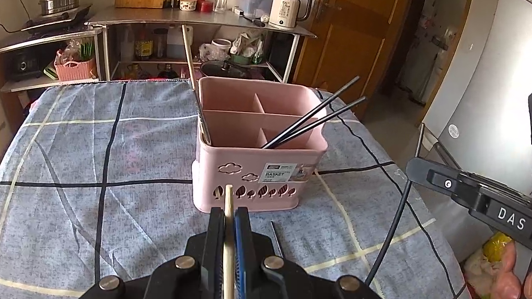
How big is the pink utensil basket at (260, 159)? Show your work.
Physical span ~ 17.2 cm
Opposite edges: (255, 211), (265, 81)
Span in the image = sqrt((265 - 255)**2 + (211 - 81)**2) = 130 px
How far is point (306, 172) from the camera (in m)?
0.288
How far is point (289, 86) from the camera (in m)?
0.308
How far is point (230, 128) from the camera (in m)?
0.277
